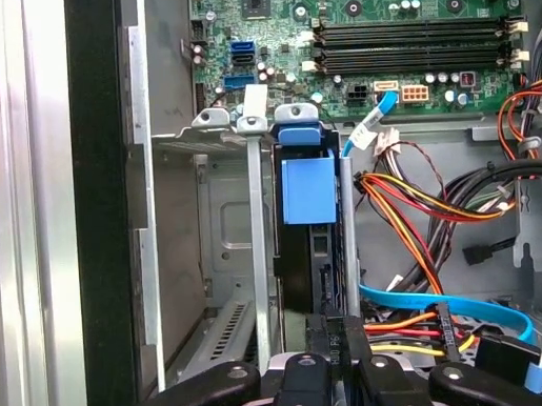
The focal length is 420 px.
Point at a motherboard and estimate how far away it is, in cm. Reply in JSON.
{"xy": [329, 9], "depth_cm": 31.4}
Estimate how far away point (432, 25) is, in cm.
31.0
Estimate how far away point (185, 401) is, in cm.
9.2
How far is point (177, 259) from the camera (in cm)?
26.1
